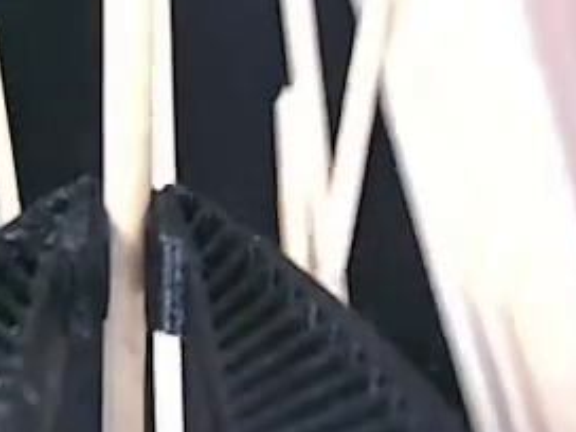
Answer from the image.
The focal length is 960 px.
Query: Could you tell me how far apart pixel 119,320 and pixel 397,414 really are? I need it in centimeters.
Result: 5.2 cm
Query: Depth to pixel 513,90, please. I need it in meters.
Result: 0.216 m
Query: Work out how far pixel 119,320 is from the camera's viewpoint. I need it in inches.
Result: 5.4 in
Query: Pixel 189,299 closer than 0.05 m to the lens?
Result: nope
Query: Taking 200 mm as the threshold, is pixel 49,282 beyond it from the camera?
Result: nope
